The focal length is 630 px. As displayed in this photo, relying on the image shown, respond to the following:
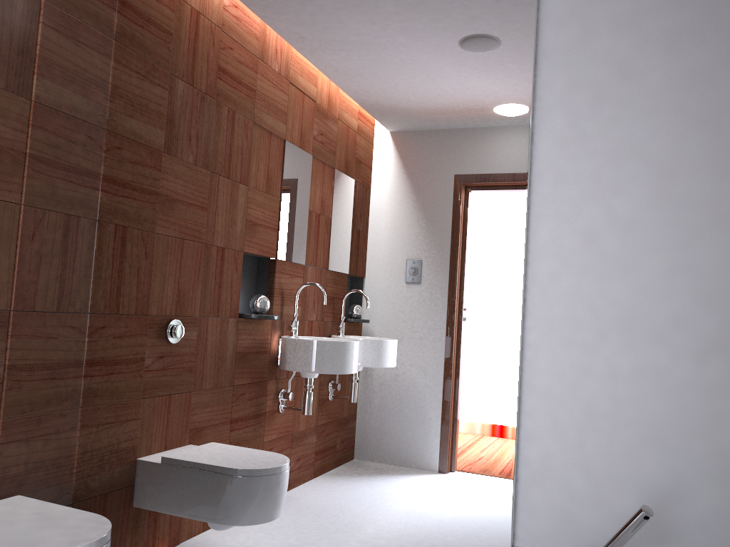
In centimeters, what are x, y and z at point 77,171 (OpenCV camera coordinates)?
(-94, -34, 207)

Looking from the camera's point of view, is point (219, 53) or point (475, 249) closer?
point (475, 249)

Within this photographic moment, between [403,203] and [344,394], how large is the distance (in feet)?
1.84

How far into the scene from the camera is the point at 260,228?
1921mm

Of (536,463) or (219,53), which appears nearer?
(536,463)

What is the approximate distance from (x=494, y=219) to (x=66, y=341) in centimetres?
142

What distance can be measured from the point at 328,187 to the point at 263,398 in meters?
0.65

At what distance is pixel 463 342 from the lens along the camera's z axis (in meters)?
1.66

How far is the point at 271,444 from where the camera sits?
1.85m

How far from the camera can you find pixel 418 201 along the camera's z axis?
5.71 feet

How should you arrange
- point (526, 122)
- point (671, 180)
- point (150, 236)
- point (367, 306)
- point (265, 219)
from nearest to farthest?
point (671, 180) < point (526, 122) < point (367, 306) < point (265, 219) < point (150, 236)

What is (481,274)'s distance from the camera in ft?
5.44

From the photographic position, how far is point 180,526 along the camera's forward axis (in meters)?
1.94

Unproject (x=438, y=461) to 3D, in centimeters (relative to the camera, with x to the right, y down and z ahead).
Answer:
(19, 49, 166)

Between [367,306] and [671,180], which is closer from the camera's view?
[671,180]

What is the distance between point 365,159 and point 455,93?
1.01 feet

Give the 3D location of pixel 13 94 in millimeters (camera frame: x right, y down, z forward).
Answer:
(-1033, -526, 1856)

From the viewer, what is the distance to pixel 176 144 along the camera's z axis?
207 cm

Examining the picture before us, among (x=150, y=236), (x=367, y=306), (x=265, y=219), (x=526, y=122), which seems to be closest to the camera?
(x=526, y=122)

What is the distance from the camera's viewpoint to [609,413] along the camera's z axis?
154 centimetres

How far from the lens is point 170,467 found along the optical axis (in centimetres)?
197

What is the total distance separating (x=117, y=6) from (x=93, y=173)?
0.60 m

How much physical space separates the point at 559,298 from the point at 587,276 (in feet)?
0.28
